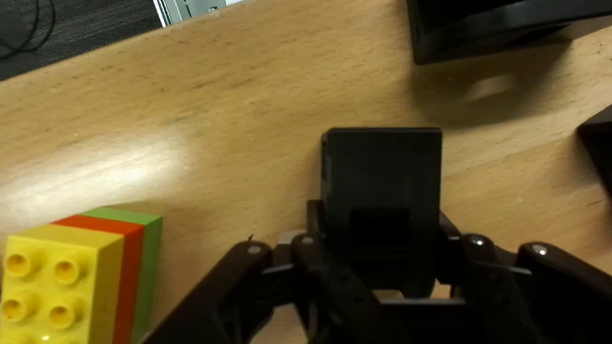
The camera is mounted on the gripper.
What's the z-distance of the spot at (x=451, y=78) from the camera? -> approx. 17.6 centimetres
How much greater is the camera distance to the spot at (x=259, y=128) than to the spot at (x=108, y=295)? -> approx. 4.1 centimetres
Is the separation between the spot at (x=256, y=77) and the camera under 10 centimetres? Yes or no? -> no
